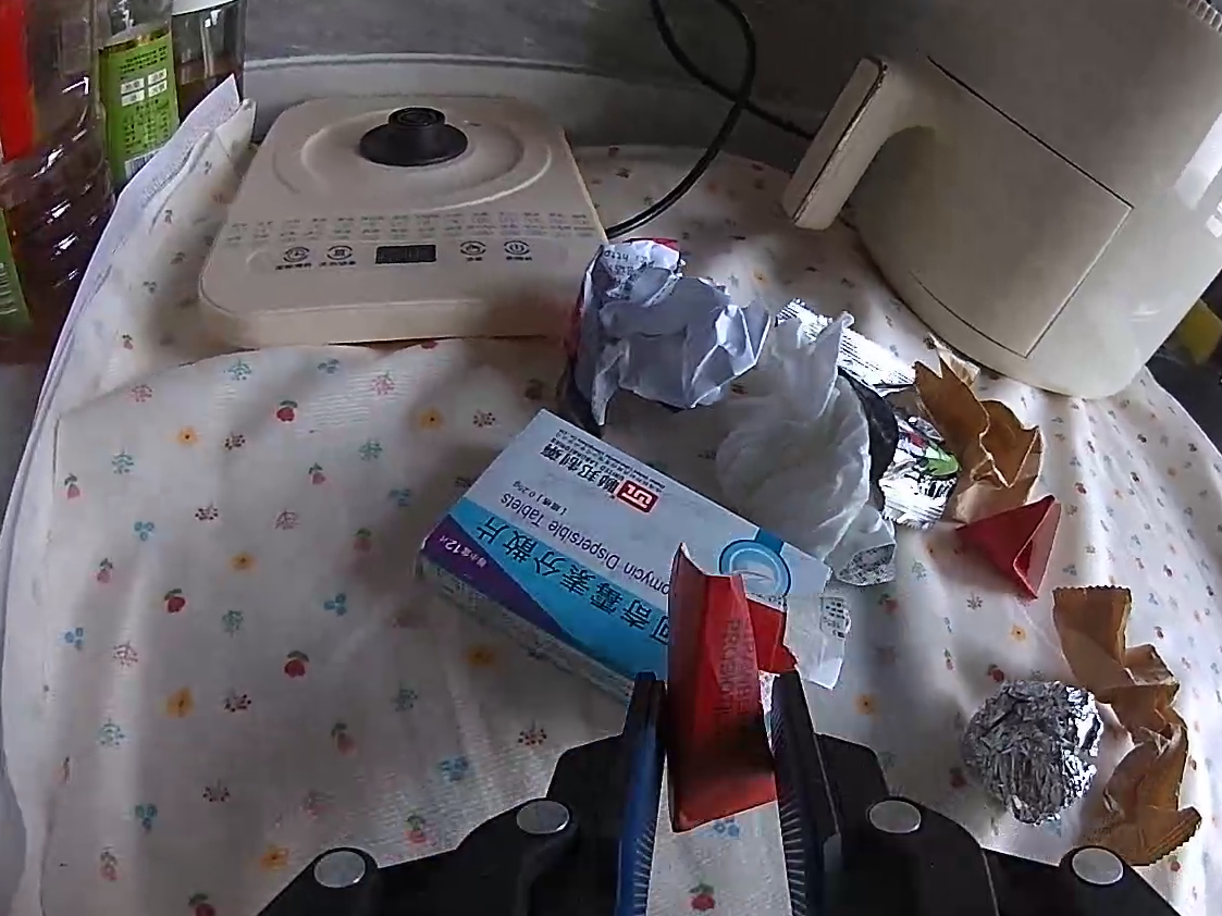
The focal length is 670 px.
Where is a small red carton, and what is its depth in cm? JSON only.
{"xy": [717, 707], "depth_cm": 10.9}
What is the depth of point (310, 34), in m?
0.264
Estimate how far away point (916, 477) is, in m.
0.224
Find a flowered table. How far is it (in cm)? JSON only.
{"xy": [279, 590], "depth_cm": 16.4}
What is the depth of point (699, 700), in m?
0.109
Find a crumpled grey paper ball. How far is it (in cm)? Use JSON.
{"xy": [670, 339], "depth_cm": 20.5}
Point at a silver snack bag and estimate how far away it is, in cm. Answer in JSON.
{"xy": [915, 470], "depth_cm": 22.2}
